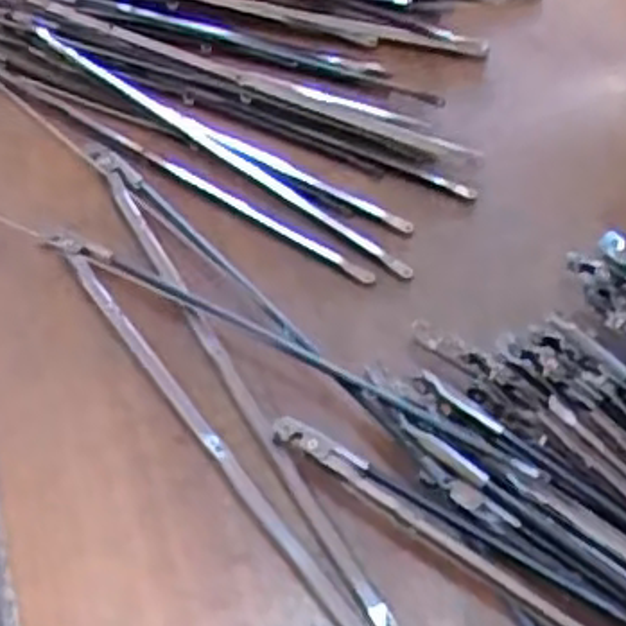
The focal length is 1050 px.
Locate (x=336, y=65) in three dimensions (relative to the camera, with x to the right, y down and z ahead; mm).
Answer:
(9, -93, 391)

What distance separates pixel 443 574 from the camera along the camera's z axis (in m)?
0.27

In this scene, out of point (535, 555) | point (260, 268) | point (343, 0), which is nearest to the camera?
point (535, 555)

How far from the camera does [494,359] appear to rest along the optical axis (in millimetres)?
295

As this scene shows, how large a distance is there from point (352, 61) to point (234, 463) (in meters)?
0.18

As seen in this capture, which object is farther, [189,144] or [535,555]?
[189,144]

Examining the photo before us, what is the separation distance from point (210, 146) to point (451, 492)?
15.3 cm

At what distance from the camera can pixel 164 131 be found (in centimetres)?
36.6

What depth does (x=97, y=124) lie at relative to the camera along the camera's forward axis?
0.37m

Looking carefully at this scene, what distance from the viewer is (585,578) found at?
0.27 meters

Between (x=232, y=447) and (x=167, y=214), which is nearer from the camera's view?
(x=232, y=447)

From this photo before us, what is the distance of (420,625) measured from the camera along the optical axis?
26.7cm

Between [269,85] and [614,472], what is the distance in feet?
0.62

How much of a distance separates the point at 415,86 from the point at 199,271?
11.5cm

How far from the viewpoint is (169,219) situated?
34.1 cm

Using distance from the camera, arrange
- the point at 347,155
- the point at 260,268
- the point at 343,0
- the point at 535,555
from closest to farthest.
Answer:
the point at 535,555 → the point at 260,268 → the point at 347,155 → the point at 343,0

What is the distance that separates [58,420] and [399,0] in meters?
0.22

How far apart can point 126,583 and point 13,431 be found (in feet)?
0.19

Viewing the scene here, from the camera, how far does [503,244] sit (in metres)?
0.35

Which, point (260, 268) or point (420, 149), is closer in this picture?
point (260, 268)

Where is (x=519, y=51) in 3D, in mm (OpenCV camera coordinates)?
(79, -101, 405)

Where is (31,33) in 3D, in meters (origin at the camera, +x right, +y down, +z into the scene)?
(-0.107, -0.107, 0.388)

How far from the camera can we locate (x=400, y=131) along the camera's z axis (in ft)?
1.21
